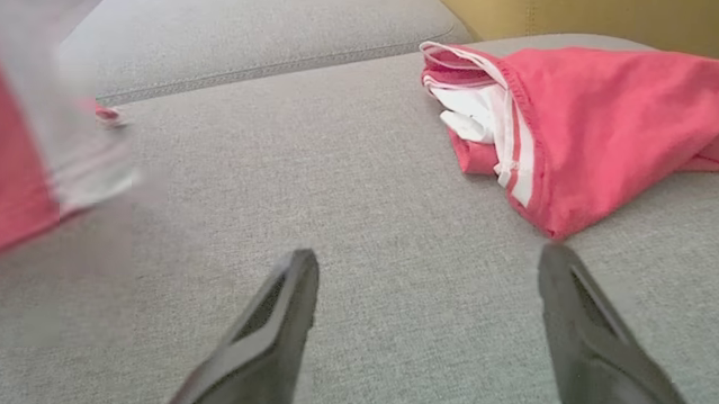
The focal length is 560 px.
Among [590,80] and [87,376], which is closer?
[87,376]

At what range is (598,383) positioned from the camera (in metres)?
0.074

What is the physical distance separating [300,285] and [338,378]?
4.45 inches

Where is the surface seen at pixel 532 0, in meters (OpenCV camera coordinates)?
(0.197, -0.230, 0.619)

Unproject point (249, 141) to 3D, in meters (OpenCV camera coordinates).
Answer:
(-0.067, -0.037, 0.355)

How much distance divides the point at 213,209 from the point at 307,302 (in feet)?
0.671

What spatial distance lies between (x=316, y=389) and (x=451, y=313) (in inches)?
2.35

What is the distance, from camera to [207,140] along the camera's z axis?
36.5 cm

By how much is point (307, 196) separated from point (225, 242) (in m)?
0.049

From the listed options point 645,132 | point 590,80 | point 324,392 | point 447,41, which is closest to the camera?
point 324,392

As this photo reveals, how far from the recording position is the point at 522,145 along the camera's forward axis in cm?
26.2

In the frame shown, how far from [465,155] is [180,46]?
1.608 feet

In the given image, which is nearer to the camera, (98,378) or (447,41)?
(98,378)

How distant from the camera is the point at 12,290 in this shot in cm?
26.0

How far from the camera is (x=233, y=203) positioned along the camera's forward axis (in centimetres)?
29.5

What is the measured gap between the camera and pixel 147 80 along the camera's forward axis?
643 millimetres

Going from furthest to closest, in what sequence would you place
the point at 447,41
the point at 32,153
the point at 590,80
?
the point at 447,41 > the point at 590,80 > the point at 32,153

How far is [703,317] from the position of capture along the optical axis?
0.201 metres

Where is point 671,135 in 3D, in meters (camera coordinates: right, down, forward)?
(0.154, -0.033, 0.260)

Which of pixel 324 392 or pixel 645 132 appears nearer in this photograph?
pixel 324 392

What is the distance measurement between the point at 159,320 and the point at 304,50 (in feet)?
1.554

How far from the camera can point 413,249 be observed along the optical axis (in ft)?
0.815

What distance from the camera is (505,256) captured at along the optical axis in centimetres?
23.8
